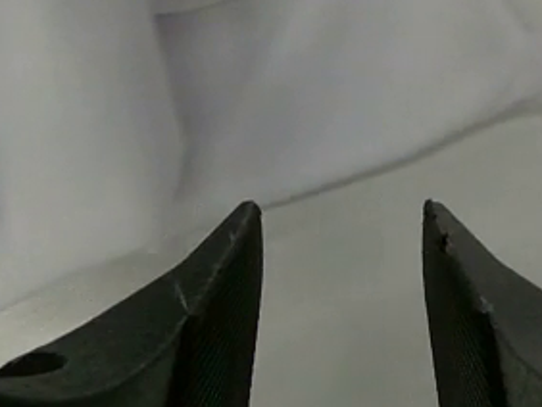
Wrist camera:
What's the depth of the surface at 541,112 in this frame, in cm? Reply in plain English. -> Depth: 26.3 cm.
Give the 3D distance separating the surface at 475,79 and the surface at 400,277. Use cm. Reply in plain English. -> It's about 7.4 cm.
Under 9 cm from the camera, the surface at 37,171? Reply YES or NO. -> NO
